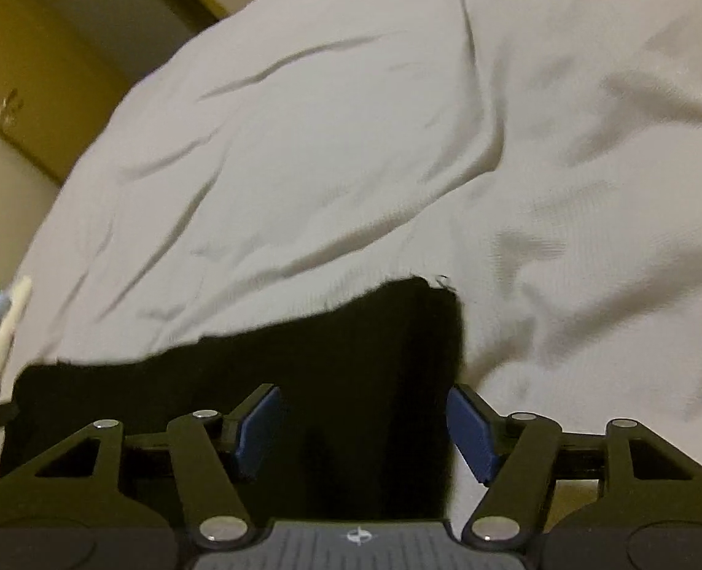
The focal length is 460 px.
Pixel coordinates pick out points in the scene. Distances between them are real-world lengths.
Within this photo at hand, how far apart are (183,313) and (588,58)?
1.213 ft

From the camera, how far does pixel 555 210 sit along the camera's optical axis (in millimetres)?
222

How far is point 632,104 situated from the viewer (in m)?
0.20

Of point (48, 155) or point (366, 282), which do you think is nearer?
point (366, 282)

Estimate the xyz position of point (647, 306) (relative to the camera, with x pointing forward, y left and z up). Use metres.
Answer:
(0.160, -0.120, -0.008)

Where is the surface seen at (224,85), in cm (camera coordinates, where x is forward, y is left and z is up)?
(65.6, 19.8, 31.0)

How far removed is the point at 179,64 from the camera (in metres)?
1.05

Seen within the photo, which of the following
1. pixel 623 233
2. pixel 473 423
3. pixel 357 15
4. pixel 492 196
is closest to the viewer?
pixel 473 423

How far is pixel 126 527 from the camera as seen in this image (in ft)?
0.18

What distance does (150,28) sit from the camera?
9.278 ft

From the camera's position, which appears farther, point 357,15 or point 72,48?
point 72,48

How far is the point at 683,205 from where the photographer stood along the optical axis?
0.549 feet

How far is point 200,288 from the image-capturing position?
1.296 feet

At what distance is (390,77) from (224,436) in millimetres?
376

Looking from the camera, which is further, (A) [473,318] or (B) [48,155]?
(B) [48,155]

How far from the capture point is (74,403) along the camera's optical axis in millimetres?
308

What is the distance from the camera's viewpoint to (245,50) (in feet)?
2.37

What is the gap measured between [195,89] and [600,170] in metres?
0.73

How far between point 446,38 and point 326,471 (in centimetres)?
37.7

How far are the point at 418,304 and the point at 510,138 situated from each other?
0.14m

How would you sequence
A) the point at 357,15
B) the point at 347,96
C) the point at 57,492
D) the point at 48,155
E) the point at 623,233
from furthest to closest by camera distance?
the point at 48,155, the point at 357,15, the point at 347,96, the point at 623,233, the point at 57,492

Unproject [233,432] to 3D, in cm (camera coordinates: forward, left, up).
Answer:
(10.0, 2.7, -3.4)

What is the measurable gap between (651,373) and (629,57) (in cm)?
18.7
